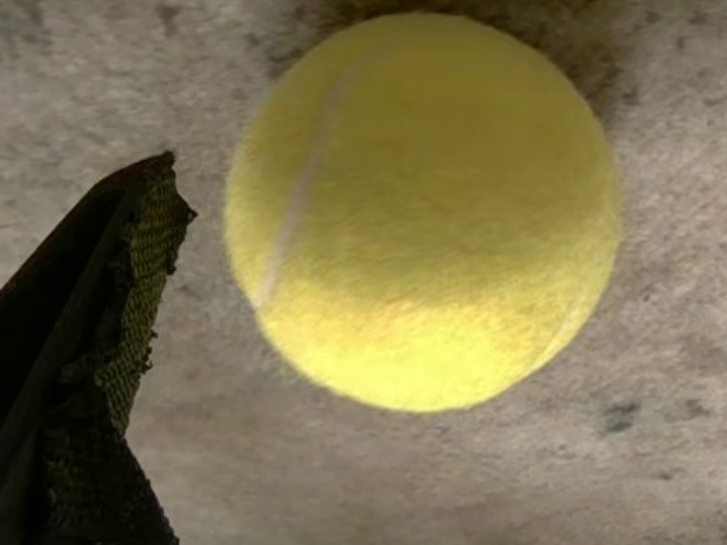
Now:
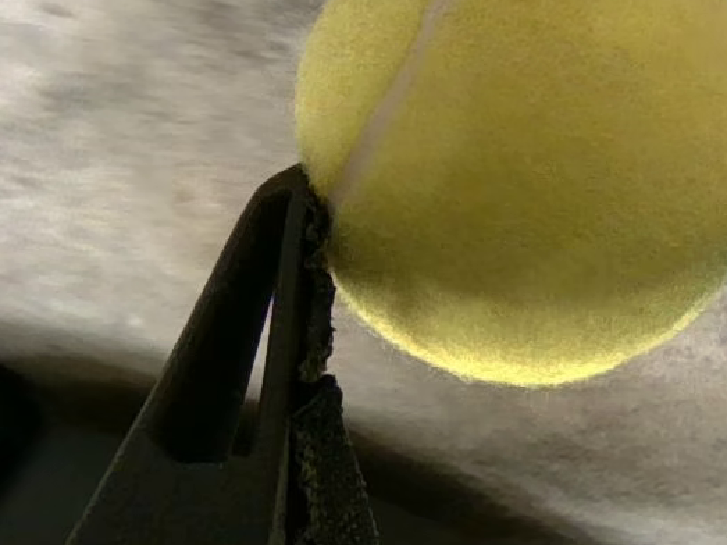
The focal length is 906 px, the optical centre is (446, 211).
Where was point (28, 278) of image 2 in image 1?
out of view
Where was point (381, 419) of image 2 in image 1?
out of view
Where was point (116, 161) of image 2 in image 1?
out of view
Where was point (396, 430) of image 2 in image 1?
out of view
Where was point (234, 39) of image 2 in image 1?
out of view
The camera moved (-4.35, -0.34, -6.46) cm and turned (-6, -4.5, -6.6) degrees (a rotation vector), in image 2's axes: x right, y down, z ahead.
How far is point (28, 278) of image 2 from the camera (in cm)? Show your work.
Same point in image 1: out of view, so can't triangulate
Depth: about 43.9 cm
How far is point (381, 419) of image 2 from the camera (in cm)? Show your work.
Same point in image 1: out of view, so can't triangulate
Depth: about 51.4 cm
